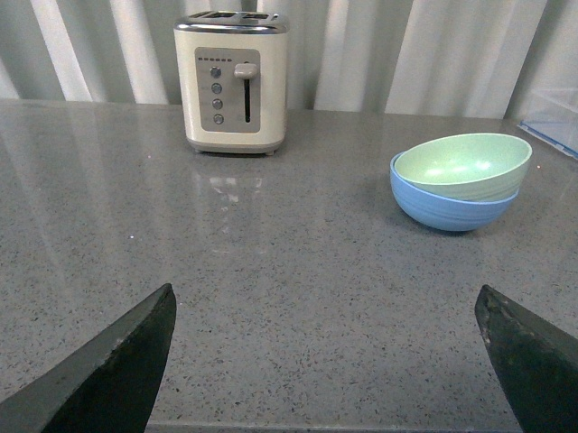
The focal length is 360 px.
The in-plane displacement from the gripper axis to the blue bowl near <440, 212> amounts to 14.3 centimeters right and 10.3 centimeters down.
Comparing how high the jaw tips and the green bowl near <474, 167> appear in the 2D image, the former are lower.
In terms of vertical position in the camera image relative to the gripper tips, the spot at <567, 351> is further down.
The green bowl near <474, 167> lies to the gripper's right.
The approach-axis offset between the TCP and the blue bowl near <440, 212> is 23.9 centimeters.
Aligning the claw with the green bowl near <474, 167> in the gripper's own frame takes 21.6 centimeters right and 9.0 centimeters down.
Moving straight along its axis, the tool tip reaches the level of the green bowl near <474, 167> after 33.0 centimeters.
